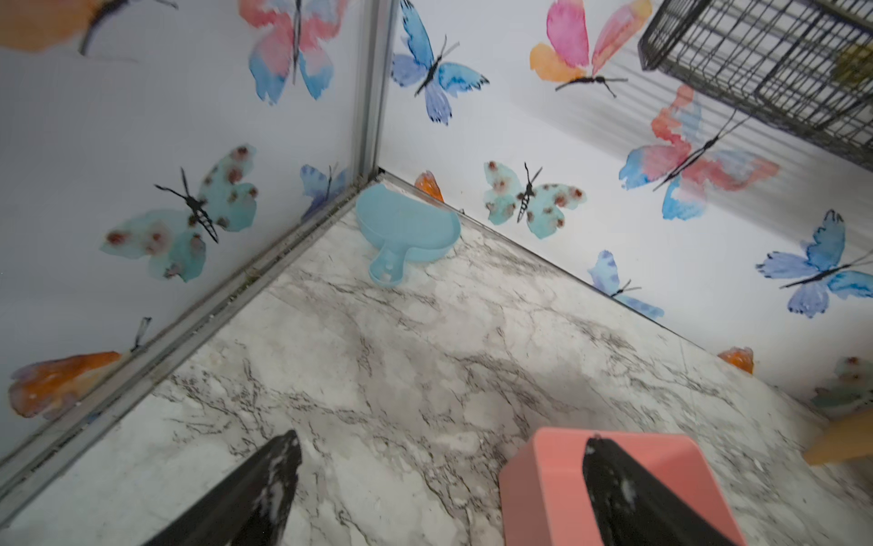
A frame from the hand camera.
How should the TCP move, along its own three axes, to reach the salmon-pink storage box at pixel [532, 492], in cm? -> right 6 centimetres / down 13 centimetres / forward 6 centimetres
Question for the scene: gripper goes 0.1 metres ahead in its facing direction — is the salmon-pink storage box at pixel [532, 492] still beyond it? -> no
